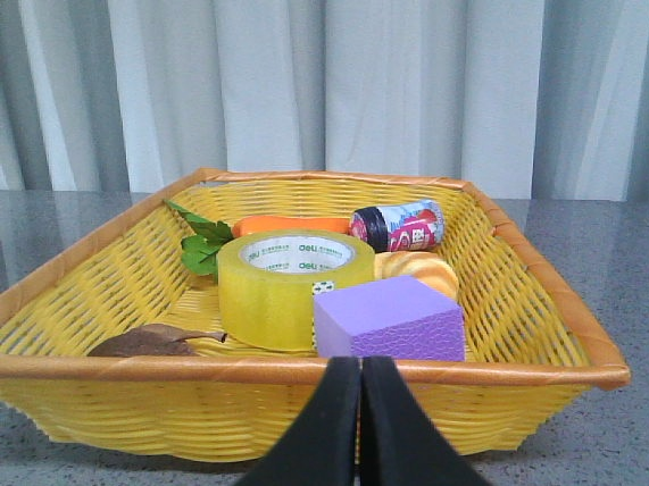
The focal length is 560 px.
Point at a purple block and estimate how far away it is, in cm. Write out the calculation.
Location: (390, 321)
Edges: (314, 314), (463, 319)
Size in the image = sqrt((463 - 314)**2 + (319 - 314)**2) = 149 px
Physical size ~ 7.5 cm
Distance = focal length * physical size / size in the image = 560 * 7.5 / 149 = 28.2 cm
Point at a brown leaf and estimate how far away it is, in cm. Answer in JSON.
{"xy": [147, 341], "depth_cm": 29.2}
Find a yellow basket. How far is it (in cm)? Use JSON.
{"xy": [284, 369], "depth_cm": 21.0}
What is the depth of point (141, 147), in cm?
72.9
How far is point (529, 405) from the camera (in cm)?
23.6
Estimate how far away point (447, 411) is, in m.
0.236
